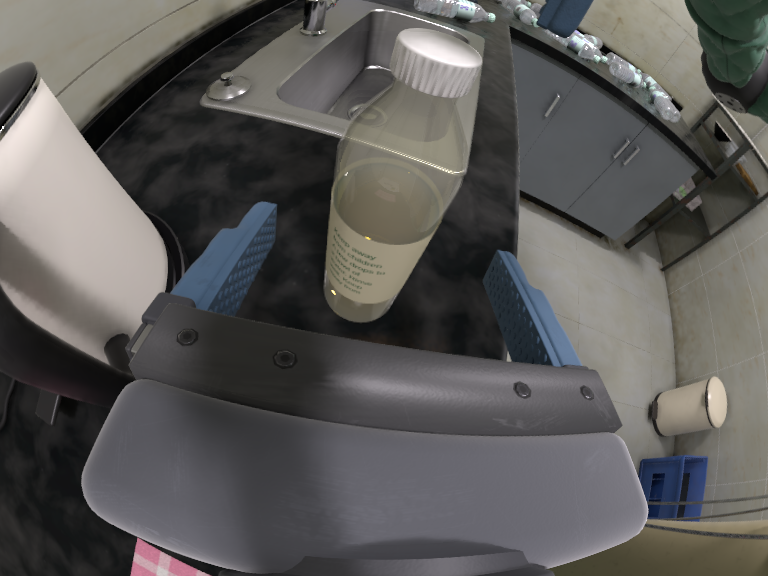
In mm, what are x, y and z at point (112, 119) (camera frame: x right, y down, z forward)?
(-374, -232, 297)

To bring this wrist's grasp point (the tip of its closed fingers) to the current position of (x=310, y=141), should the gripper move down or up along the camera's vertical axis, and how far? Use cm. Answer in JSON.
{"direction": "up", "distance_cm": 15.4}

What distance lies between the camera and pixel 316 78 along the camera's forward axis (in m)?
0.50

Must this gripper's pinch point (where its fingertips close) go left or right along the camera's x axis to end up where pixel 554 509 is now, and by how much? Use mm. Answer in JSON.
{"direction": "right", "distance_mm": 28}

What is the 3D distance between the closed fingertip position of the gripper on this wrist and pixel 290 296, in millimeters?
151

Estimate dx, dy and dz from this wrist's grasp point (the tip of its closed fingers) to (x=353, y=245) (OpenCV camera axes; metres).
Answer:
(-0.017, -0.002, 0.019)

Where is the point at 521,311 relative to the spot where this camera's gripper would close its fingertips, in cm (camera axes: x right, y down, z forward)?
(5.2, 3.0, -3.2)

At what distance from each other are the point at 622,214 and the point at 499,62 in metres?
1.19

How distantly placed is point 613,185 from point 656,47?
0.82m

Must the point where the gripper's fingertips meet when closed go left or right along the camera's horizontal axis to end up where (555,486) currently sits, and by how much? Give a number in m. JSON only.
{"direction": "right", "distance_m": 0.030}

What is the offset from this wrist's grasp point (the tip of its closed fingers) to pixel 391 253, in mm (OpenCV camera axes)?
(3, 3, 18)

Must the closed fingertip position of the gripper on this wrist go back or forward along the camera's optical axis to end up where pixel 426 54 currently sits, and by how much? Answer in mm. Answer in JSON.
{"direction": "back", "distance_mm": 65}

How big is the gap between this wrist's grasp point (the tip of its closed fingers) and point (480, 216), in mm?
241

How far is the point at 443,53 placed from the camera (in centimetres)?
8.9

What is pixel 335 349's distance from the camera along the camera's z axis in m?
0.06

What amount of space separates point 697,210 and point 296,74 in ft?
7.49

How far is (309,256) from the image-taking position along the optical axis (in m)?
0.29

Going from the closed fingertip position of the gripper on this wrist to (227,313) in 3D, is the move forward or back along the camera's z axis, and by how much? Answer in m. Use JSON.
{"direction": "back", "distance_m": 0.054}

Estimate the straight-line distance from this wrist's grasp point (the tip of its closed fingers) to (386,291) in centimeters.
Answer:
7.0

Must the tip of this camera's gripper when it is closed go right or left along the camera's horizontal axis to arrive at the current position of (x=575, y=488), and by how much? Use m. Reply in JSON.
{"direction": "right", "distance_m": 0.035}
